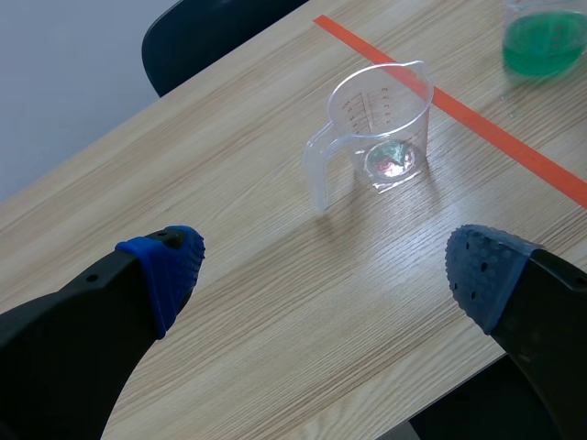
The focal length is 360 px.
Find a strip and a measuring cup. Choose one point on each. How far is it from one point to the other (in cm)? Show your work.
Strip: at (520, 151), depth ~ 33.9 cm
Measuring cup: at (378, 109), depth ~ 37.2 cm
Difference across the image ~ 13.7 cm
Depth difference = 37.2 - 33.9 = 3.3 cm
Distance = sqrt(difference across the image**2 + depth difference**2) = sqrt(13.7**2 + 3.3**2) = 14.1 cm
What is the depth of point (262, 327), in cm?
34.0
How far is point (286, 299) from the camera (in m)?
0.35
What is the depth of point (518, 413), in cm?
41.7
